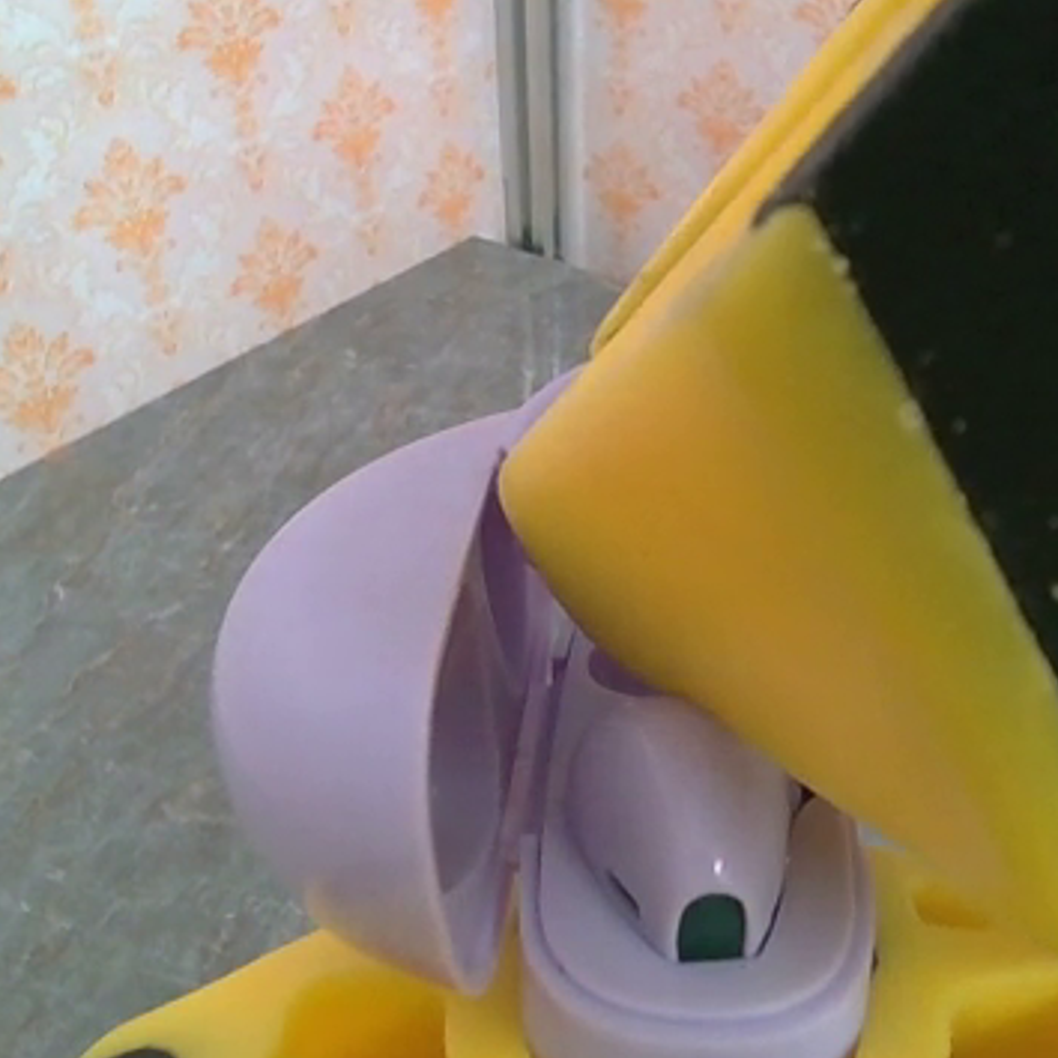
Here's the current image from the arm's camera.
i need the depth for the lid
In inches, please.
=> 2.3 inches.
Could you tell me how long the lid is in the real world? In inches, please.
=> Somewhere around 1.2 inches.
